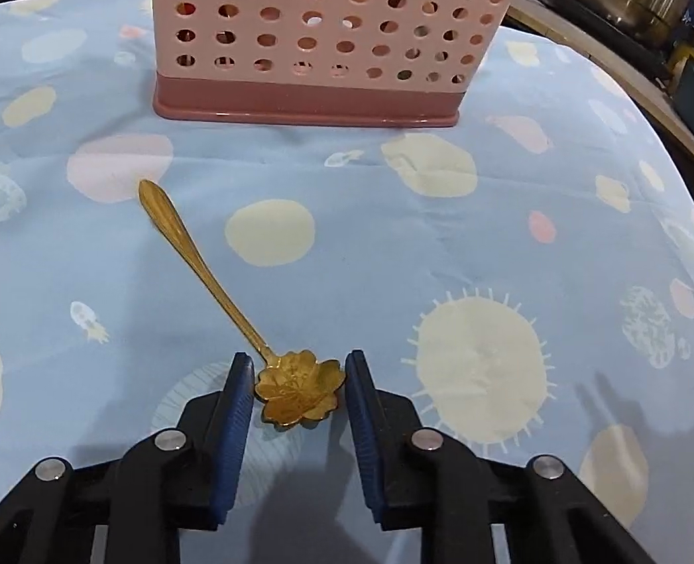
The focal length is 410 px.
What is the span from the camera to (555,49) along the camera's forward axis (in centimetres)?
37.0

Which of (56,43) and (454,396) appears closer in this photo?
(454,396)

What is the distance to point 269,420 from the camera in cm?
12.0

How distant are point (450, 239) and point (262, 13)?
13.3 centimetres

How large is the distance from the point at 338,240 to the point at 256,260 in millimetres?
35

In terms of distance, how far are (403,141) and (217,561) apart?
0.206 metres

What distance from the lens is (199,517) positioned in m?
0.065

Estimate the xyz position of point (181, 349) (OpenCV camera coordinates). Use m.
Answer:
(-0.054, 0.023, 0.126)

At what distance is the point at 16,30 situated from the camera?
187mm

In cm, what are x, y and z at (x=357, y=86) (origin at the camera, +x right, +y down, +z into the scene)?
(0.8, -10.2, 19.6)

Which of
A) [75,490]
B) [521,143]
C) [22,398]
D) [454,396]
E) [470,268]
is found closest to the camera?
[75,490]

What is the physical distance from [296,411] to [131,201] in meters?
0.108

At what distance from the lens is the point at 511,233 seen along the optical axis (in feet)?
0.635

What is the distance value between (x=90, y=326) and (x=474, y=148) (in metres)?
0.215

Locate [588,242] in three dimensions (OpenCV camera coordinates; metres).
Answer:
(0.141, -0.020, 0.206)

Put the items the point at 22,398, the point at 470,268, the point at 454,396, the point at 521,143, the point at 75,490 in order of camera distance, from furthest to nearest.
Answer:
the point at 521,143
the point at 470,268
the point at 454,396
the point at 22,398
the point at 75,490

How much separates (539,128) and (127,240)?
0.894 feet

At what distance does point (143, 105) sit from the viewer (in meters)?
0.182

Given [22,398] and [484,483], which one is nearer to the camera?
[484,483]

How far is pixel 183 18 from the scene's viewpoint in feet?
0.471

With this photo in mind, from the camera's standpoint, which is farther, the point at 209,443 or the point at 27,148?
the point at 27,148

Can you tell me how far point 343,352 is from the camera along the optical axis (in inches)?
5.56

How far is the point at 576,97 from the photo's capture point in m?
0.307
